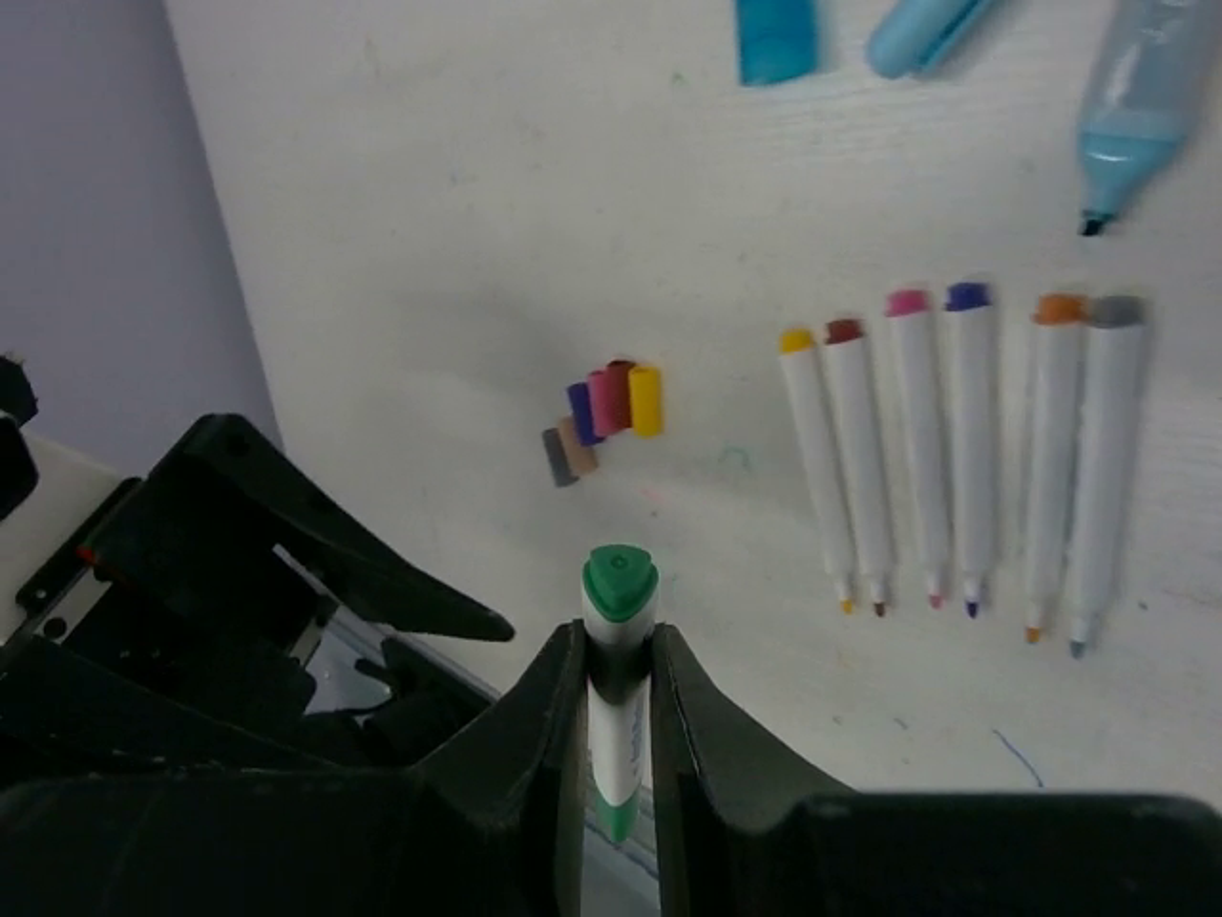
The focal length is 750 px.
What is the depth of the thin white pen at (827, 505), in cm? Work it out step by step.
Actual span ≈ 11.2 cm
Endpoints: (793, 330), (849, 613)
Span in the image = √((849 − 793)² + (613 − 330)²) = 288 px
Distance from the camera = focal length × actual span / span in the image = 750 × 11.2 / 288 = 29.2 cm
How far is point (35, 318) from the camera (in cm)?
58.9
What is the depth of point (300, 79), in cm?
47.1
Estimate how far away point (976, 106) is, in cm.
21.0
